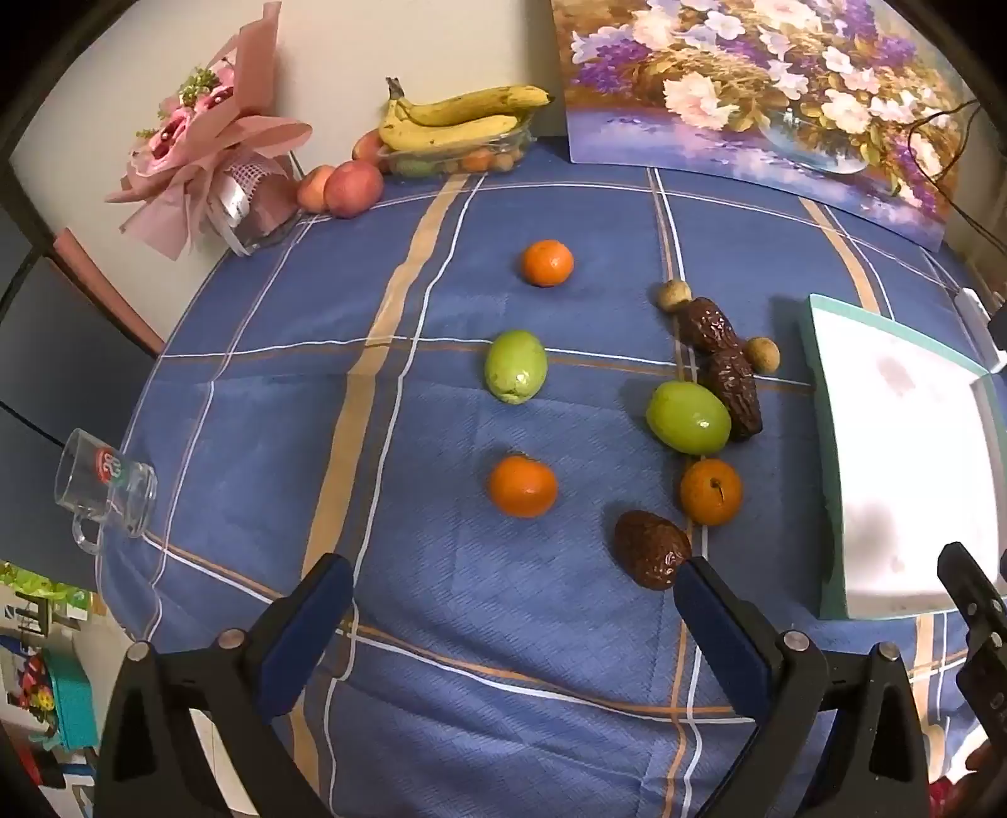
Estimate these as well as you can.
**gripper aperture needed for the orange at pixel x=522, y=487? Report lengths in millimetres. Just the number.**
35

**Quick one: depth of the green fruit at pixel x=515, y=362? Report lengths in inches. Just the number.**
8.8

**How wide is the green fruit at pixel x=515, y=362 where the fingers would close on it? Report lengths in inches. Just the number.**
1.5

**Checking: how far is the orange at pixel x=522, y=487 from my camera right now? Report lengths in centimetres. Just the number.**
19.2

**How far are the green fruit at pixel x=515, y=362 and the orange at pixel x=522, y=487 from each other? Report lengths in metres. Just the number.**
0.076

